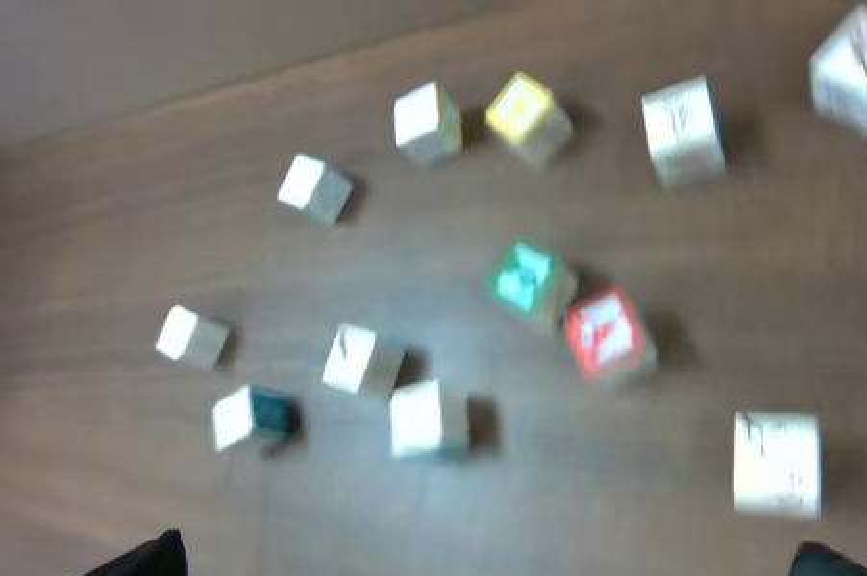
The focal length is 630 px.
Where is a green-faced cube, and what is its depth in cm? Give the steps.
Location: (531, 279)
Edge pixels: (501, 262), (570, 304)
Apparent span = √((570 - 501)² + (304 - 262)²) = 81 px
Real span ≈ 4.1 cm
Depth = focal length × real span / apparent span = 630 × 4.1 / 81 = 31.9 cm
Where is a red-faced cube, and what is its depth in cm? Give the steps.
Location: (608, 336)
Edge pixels: (573, 356), (642, 322)
Apparent span = √((642 - 573)² + (356 - 322)²) = 77 px
Real span ≈ 3.4 cm
Depth = focal length × real span / apparent span = 630 × 3.4 / 77 = 27.8 cm
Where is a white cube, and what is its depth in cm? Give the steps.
Location: (777, 461)
Edge pixels: (777, 411), (777, 513)
Apparent span = 513 - 411 = 102 px
Real span ≈ 3.8 cm
Depth = focal length × real span / apparent span = 630 × 3.8 / 102 = 23.5 cm
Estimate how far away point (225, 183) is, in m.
0.49
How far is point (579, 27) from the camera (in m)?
0.36
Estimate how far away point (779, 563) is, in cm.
25.1
